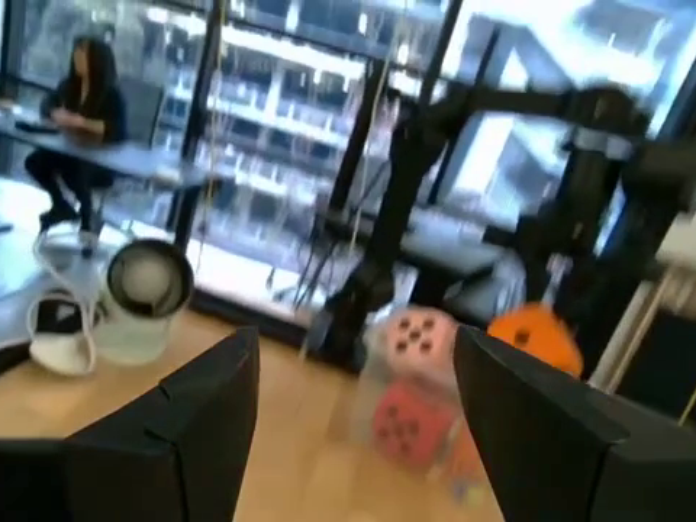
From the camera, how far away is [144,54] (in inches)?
118.79

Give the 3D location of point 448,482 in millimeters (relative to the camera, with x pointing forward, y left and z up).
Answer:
(583, -122, -272)

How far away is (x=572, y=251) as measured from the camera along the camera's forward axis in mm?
559

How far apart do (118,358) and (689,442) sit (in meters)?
0.68

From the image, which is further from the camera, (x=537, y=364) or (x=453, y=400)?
(x=453, y=400)

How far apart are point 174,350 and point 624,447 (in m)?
0.72

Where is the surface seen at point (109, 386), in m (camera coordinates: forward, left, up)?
(0.566, 0.302, -0.158)

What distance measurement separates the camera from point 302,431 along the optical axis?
0.60 m

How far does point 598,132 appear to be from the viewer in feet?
1.81

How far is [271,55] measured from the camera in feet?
9.66

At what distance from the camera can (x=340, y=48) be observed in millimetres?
2913

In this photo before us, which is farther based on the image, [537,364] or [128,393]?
[128,393]

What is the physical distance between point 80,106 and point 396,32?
79.60 inches

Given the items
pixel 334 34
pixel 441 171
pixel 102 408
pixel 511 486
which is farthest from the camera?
pixel 334 34

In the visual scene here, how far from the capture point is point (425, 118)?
0.71m

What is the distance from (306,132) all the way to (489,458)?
10.168 feet

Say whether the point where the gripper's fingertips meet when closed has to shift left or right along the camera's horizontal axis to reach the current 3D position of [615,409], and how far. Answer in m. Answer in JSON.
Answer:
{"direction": "right", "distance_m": 0.038}

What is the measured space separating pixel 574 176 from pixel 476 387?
52.2cm

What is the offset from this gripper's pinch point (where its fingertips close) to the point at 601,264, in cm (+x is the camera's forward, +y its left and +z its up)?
(44.8, -28.6, 1.6)

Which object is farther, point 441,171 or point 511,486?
point 441,171

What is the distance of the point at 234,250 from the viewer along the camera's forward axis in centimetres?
333.2

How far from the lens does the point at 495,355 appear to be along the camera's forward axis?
9.1 centimetres

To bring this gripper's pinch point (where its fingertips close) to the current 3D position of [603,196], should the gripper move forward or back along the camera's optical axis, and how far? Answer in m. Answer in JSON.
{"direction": "forward", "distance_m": 0.430}

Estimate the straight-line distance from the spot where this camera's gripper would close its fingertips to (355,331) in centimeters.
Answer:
71.0

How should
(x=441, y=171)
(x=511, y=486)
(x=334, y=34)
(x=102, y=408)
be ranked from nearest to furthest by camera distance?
(x=511, y=486) → (x=102, y=408) → (x=441, y=171) → (x=334, y=34)

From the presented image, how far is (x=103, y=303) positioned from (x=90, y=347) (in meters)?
0.06

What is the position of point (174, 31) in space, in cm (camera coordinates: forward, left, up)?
(297.5, 113.3, 150.0)
